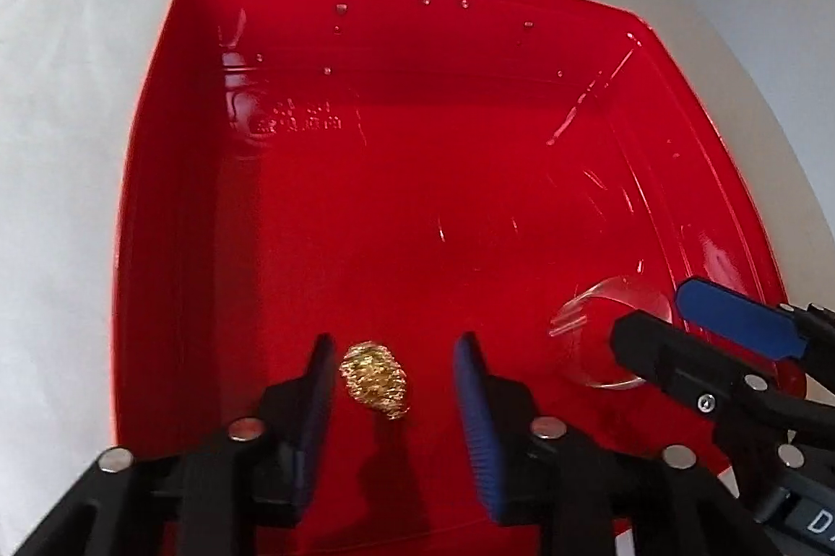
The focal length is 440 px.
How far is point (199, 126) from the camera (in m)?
0.181
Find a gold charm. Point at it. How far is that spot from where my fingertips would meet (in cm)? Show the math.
Where the fingertips would meet: at (394, 346), depth ≈ 13.1 cm
Gold charm: at (377, 379), depth ≈ 15.5 cm
Forward = object depth - fingertip depth = 15.5 - 13.1 = 2.4 cm
Right of the fingertips ≈ -0.6 cm
Down from the fingertips ≈ 1.9 cm
Straight-line distance = sqrt(forward^2 + right^2 + down^2) = sqrt(2.4^2 + (-0.6)^2 + 1.9^2) = 3.1 cm
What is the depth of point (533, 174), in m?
0.224
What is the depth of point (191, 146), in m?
0.172
